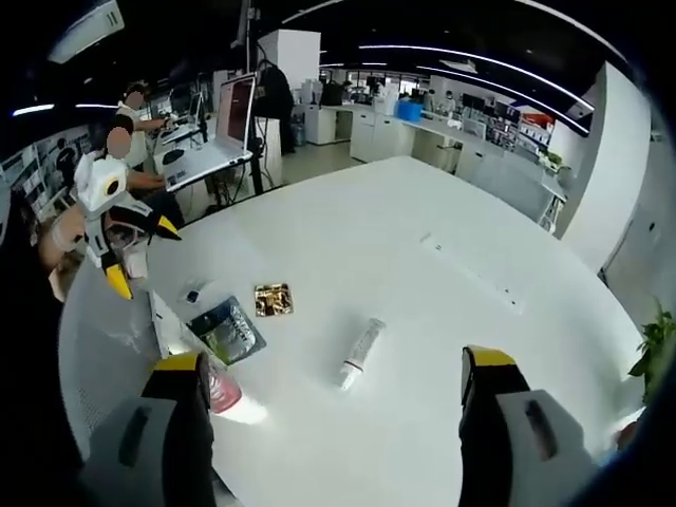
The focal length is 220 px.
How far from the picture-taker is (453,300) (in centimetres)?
37.4

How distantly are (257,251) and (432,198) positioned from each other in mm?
569

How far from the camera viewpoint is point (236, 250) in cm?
45.0

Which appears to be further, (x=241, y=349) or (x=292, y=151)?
(x=292, y=151)

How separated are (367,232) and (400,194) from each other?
0.834 feet

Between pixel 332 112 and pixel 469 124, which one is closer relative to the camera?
pixel 469 124

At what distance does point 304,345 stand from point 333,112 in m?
3.77

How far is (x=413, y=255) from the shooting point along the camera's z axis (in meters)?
0.47

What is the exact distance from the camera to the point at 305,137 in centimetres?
351.5

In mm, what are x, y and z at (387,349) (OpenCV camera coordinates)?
(75, 145, 305)

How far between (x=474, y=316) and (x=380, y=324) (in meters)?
0.20

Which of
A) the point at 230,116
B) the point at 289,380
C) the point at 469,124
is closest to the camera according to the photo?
the point at 289,380

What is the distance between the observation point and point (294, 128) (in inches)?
129.51

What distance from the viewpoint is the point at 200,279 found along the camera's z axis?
38.2 cm

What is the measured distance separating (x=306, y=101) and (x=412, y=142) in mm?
1995

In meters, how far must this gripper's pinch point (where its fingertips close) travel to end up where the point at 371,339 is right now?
0.18

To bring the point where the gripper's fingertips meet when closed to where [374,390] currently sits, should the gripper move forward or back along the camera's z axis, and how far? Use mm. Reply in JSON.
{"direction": "forward", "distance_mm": 129}

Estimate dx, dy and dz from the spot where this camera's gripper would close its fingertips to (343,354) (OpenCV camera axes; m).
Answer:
(-0.001, 0.092, 0.170)

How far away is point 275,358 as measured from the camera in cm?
28.6

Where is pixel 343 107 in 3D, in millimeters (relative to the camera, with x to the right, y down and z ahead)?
(107, -2196, 2851)

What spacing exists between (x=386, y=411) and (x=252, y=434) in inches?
6.94

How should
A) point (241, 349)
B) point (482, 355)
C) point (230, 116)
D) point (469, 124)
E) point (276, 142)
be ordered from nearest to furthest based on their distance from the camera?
point (482, 355) < point (241, 349) < point (230, 116) < point (276, 142) < point (469, 124)

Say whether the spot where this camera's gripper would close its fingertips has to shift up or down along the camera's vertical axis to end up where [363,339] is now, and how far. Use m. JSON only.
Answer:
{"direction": "down", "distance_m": 0.064}

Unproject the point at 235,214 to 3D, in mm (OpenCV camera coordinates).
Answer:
(-277, -102, 557)

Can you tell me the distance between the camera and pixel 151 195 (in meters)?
1.08

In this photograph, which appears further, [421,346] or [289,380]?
[421,346]

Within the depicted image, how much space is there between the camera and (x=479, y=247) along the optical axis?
1.630 ft
